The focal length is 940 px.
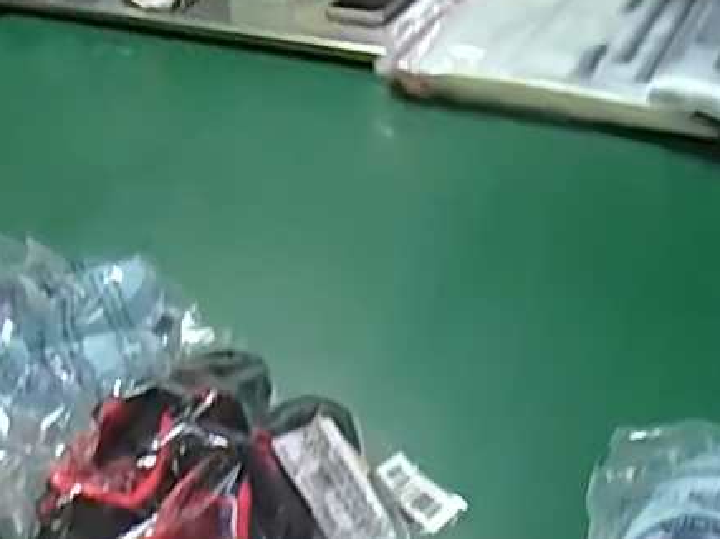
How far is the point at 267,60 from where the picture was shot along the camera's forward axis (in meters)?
1.007

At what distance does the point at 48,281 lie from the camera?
627mm

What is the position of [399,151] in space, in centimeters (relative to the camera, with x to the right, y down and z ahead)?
(3.5, -10.5, 85.9)

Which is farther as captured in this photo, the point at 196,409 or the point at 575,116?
the point at 575,116

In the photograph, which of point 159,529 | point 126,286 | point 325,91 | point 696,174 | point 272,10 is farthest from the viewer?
point 272,10

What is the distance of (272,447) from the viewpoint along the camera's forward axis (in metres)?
0.493

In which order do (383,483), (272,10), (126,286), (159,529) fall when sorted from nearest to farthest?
1. (159,529)
2. (383,483)
3. (126,286)
4. (272,10)

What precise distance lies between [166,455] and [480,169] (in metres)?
0.452

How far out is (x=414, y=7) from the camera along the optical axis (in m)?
1.032

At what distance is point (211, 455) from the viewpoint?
0.475 m

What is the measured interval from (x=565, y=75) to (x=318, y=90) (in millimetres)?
236

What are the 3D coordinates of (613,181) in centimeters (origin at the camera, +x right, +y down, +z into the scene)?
(21.4, -7.4, 81.5)

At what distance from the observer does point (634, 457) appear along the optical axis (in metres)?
0.527

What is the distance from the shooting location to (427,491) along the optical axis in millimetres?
539

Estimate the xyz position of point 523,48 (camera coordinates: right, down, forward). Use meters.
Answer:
(0.158, -0.212, 0.937)

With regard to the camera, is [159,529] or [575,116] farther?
[575,116]

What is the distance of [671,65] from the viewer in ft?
2.751

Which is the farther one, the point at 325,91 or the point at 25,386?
the point at 325,91

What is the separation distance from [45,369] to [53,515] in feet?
0.425

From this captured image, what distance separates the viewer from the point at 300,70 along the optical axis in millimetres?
985

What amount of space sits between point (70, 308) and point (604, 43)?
0.575 m

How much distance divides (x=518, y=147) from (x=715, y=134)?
0.535ft

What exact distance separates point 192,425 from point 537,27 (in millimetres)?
642
